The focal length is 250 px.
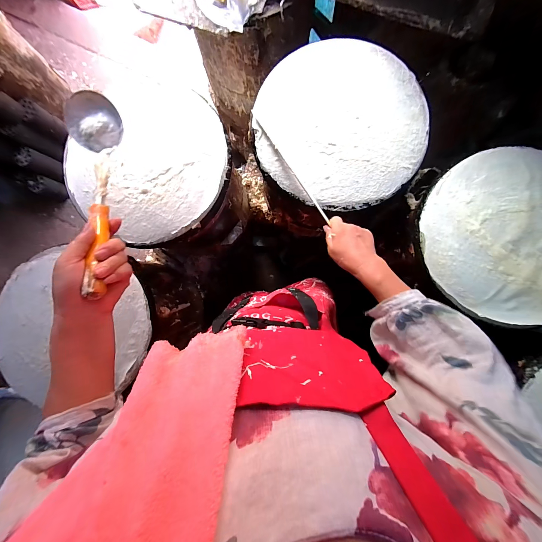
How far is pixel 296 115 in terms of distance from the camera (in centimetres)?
53.4

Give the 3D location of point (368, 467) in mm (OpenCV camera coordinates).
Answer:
(68, 137, 174)

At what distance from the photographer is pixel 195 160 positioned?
0.556m

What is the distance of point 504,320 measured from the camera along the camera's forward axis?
508 mm

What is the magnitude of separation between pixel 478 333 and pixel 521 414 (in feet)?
0.330

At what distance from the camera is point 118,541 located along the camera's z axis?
13.3 cm

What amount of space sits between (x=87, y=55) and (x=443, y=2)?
1.940m

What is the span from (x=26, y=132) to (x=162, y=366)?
1552 mm

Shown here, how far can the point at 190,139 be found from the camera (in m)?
0.569

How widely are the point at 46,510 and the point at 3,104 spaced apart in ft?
5.220

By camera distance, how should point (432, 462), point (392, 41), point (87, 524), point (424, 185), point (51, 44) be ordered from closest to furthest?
point (87, 524) < point (432, 462) < point (424, 185) < point (392, 41) < point (51, 44)

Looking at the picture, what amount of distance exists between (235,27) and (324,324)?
681 mm

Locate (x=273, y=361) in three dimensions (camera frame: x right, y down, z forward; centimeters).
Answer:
(0.3, 10.3, 28.2)

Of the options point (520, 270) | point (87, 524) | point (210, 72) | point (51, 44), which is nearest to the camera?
point (87, 524)

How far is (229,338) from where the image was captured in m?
0.280

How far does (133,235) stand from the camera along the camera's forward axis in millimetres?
556

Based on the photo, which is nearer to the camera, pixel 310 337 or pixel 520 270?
pixel 310 337

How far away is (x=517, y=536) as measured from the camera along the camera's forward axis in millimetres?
153

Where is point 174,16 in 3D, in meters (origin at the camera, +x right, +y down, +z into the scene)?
(-0.223, -0.589, 0.578)

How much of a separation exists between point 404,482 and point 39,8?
9.185 feet

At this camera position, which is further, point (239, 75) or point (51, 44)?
point (51, 44)

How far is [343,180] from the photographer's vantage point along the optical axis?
53.3 cm

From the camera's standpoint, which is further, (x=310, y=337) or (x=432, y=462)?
(x=310, y=337)
